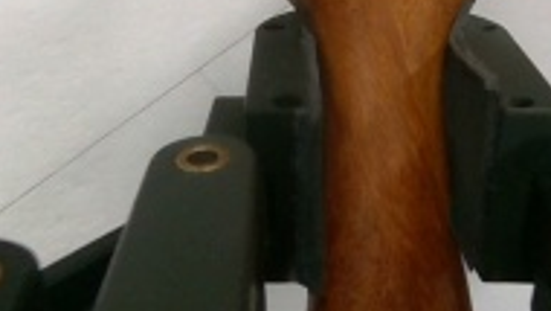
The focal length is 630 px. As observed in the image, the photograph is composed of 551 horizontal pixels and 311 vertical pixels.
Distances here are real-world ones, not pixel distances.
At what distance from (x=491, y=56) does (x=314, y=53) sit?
2.8cm

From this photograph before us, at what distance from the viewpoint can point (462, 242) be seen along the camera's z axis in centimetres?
9.2

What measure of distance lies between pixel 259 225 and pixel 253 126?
18 millimetres

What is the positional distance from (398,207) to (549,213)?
0.021 metres

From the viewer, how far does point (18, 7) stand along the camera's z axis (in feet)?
0.758

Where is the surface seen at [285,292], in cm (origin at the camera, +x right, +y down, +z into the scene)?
(0.4, 4.2, 19.6)

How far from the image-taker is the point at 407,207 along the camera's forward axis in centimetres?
9.3

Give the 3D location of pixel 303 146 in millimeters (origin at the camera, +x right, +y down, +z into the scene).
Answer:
(4, -1, 85)

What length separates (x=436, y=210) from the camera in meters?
0.094

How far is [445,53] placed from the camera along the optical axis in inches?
3.93

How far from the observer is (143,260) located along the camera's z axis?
65mm

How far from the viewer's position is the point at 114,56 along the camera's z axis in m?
0.225

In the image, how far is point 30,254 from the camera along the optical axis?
71 mm

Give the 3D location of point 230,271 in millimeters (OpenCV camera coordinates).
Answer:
(-4, 11, 63)

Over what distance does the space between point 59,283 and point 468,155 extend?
0.056 meters

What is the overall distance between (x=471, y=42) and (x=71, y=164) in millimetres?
148

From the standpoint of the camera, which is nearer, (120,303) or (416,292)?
(120,303)

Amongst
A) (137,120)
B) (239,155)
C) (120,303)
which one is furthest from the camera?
(137,120)

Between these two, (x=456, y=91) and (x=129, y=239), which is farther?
(x=456, y=91)

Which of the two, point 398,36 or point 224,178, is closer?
point 224,178

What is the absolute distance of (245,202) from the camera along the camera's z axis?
0.239 feet

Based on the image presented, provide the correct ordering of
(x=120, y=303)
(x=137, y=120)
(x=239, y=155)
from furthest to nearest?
(x=137, y=120)
(x=239, y=155)
(x=120, y=303)
